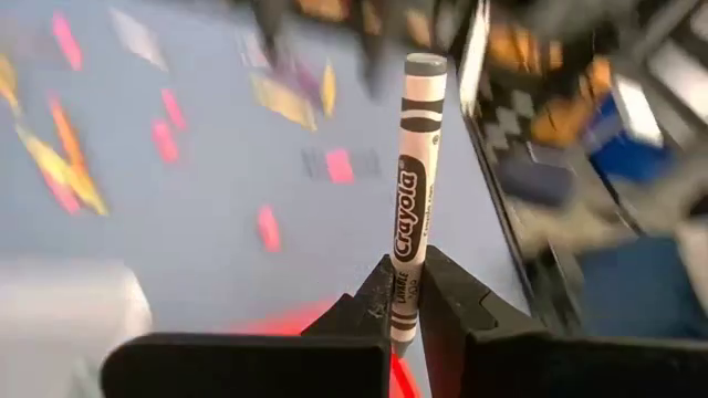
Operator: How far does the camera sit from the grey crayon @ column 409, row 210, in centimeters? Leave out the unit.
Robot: 8.1
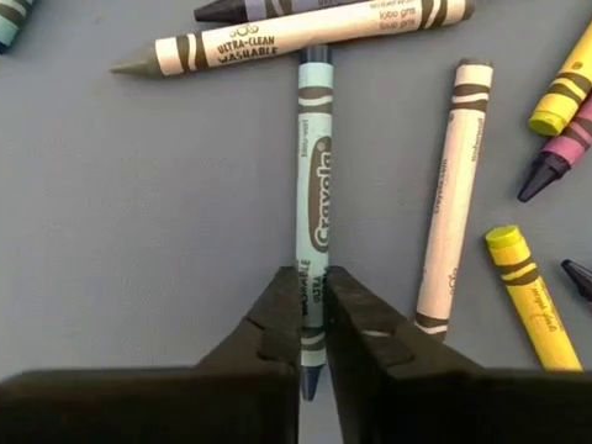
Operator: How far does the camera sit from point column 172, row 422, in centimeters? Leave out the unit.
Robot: 3.5
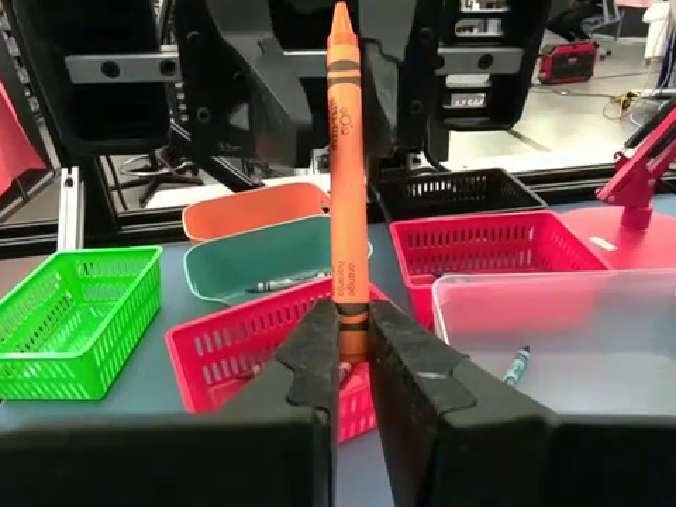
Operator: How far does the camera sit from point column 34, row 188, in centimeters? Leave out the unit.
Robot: 304.1
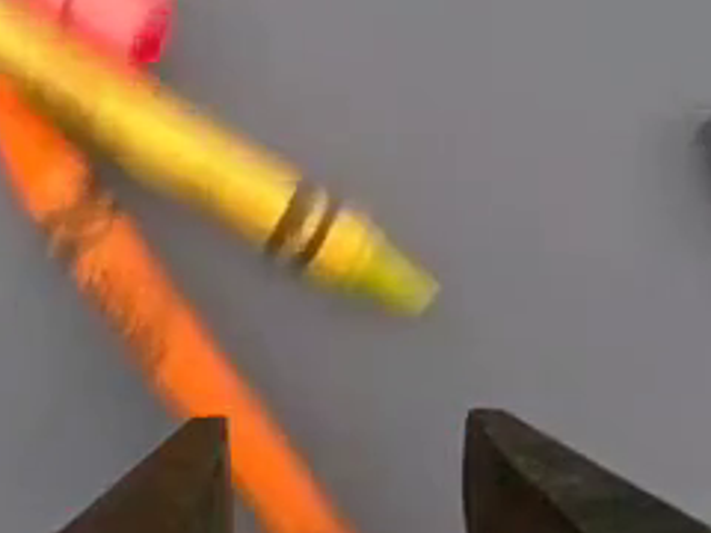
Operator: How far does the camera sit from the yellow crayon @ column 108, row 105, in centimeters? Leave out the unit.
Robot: 12.2
